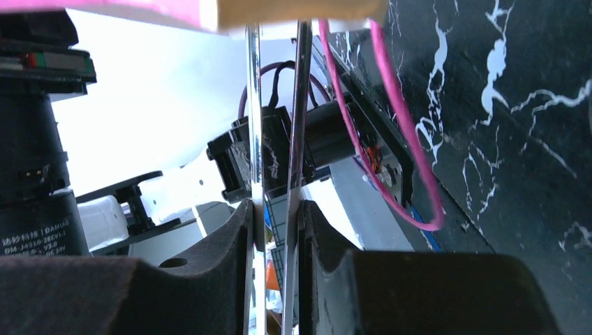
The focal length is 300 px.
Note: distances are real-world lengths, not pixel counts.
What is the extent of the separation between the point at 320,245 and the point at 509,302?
5.6cm

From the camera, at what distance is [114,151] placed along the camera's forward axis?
60.9cm

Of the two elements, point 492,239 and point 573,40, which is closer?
point 573,40

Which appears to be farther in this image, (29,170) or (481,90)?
(29,170)

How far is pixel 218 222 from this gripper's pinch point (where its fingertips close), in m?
0.857

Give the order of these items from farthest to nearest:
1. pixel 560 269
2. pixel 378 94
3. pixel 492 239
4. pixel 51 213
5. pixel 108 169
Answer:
pixel 108 169 > pixel 378 94 > pixel 51 213 > pixel 492 239 > pixel 560 269

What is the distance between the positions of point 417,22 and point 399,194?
151mm

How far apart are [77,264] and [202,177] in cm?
30.4

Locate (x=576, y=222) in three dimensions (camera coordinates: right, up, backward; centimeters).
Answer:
(9.1, -1.7, -9.7)

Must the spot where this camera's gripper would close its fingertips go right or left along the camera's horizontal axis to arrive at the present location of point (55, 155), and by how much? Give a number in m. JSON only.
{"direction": "left", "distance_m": 0.131}

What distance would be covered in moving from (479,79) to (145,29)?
52.4cm

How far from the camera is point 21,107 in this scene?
0.157m

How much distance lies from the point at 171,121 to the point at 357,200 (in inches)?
15.77

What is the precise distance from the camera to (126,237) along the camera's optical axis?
41.3cm

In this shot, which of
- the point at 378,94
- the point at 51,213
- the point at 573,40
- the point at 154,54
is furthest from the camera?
the point at 154,54

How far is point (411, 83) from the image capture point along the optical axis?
17.4cm

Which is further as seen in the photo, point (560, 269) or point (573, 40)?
point (560, 269)

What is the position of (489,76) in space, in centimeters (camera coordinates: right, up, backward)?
(7.2, 3.5, -11.1)

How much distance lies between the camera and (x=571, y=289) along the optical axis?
11.0cm

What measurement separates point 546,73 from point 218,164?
263 millimetres

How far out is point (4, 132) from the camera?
15.1 centimetres

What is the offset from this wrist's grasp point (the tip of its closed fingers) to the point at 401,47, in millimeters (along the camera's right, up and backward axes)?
(68, 87, -21)

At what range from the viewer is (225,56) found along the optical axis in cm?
55.6

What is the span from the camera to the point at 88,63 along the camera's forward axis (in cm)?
16.7

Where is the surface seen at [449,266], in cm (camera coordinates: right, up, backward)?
(1.7, -1.1, -3.3)

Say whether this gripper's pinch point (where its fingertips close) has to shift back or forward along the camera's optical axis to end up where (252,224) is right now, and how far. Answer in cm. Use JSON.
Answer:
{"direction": "back", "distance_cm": 4.1}

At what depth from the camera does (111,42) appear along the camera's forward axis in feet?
1.600
